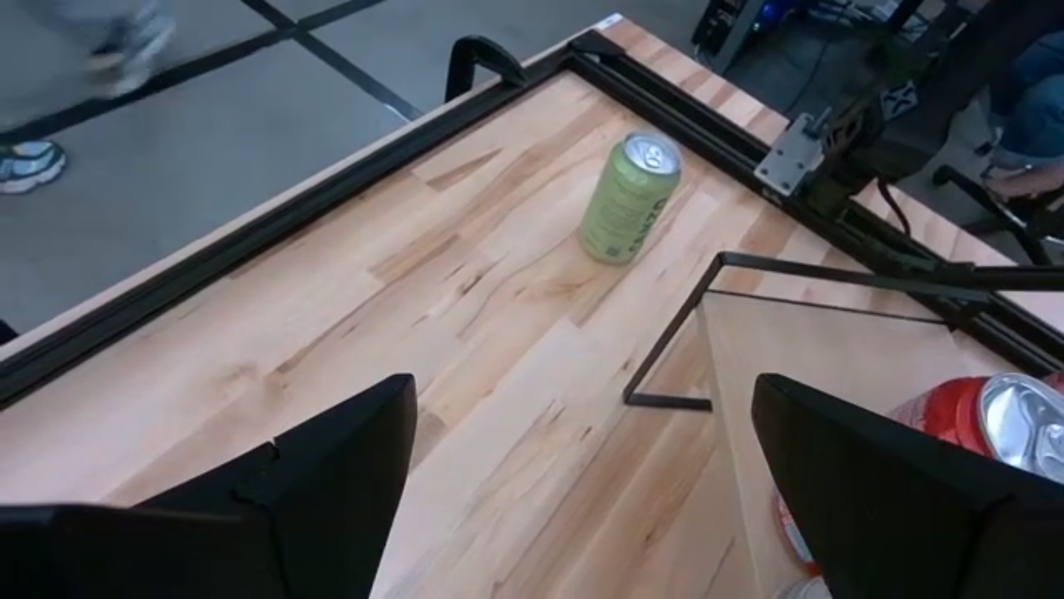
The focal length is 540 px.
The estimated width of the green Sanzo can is 63 millimeters.
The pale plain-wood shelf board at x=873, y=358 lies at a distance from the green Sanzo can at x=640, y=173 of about 224 millimeters.
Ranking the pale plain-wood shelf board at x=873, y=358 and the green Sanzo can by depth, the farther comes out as the green Sanzo can.
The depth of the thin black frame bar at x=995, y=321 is 627 millimeters.
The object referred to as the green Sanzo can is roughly 130 millimeters long.
